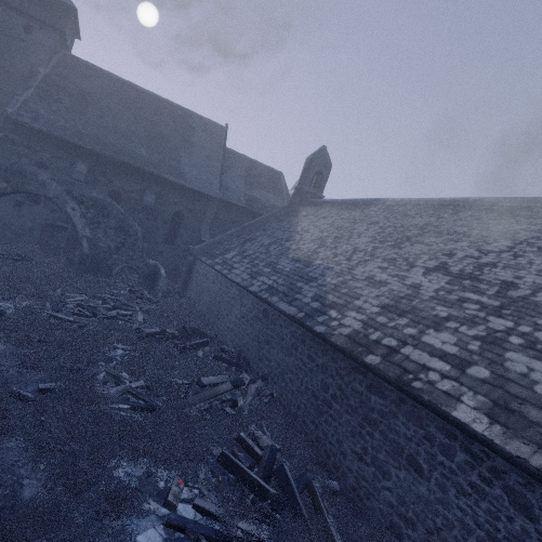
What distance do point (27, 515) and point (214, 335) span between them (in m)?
11.2

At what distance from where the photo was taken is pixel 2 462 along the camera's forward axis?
17.3 ft

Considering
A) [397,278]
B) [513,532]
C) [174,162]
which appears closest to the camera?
[513,532]

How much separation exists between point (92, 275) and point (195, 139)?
13526mm

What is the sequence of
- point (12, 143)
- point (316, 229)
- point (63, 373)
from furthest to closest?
point (12, 143), point (316, 229), point (63, 373)

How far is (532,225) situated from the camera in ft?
35.3

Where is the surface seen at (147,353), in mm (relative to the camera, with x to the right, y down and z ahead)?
(-3982, 2637, 11056)

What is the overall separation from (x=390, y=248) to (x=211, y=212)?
51.4 ft

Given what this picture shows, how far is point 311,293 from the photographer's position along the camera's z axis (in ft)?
37.8

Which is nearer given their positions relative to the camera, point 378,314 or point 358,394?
point 358,394

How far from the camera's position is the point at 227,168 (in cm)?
2742

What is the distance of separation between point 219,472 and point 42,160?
21.4m

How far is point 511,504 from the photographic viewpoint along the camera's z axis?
4.98 m

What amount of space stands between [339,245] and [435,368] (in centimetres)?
830

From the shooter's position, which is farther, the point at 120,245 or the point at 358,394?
the point at 120,245

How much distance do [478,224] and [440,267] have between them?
128 inches

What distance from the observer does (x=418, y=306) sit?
876cm

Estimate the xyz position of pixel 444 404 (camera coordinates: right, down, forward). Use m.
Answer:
(2.91, 2.24, 6.01)

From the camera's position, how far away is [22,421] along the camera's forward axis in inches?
234

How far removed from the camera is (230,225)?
26313 mm

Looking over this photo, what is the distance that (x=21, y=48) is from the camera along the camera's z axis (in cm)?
2075

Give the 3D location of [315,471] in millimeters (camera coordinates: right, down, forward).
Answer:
(956, 4356, 7690)

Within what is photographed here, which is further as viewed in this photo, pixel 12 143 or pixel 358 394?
pixel 12 143
